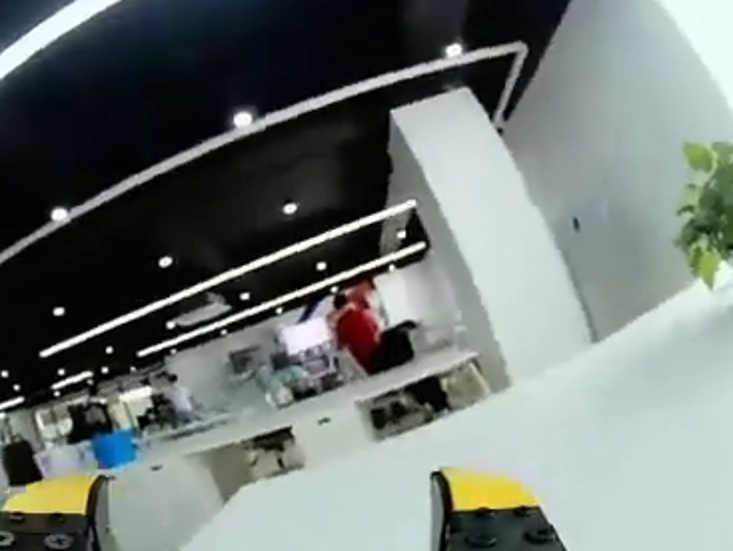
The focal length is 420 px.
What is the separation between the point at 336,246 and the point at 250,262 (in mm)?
1036

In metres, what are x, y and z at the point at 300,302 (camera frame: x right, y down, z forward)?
(-0.778, 0.318, 4.954)

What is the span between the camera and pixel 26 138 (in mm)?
1882

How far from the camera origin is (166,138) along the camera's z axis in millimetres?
2557

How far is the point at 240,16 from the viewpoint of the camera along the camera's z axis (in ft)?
6.284

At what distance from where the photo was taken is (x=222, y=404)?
4.541 m

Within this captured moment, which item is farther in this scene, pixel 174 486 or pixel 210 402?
pixel 210 402

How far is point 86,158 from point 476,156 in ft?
8.962

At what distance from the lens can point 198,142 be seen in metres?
2.732

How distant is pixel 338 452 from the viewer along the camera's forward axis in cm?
230.6

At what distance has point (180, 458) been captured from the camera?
236.4 centimetres

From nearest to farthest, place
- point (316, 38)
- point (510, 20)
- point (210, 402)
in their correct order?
point (316, 38) → point (510, 20) → point (210, 402)

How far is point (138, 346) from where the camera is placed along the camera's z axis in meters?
4.545

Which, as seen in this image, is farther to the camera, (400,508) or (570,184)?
(570,184)

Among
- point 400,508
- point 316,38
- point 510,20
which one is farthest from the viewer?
point 510,20

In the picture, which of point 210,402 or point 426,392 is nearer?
point 426,392

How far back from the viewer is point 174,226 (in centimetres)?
356.3

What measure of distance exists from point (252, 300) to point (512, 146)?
333.2 centimetres

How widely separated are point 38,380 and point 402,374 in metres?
4.726

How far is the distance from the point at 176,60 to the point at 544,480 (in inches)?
98.21

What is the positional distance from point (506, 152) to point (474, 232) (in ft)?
2.266

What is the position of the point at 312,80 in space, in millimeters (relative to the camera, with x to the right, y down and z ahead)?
(-310, -1322, 2638)

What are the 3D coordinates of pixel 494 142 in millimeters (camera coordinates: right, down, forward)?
(983, -971, 2944)
